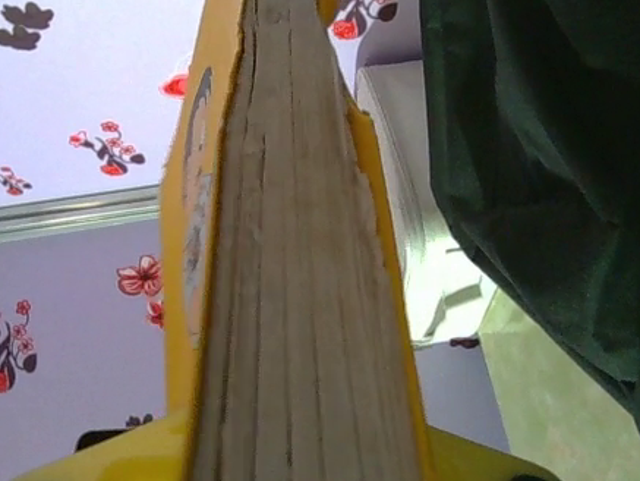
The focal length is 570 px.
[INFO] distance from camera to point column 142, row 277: 73.8 cm
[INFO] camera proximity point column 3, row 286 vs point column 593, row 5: Point column 593, row 5
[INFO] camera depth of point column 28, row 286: 72.6 cm
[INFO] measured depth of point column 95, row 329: 71.0 cm
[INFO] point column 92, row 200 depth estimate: 74.5 cm
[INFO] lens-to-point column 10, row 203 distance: 72.8 cm
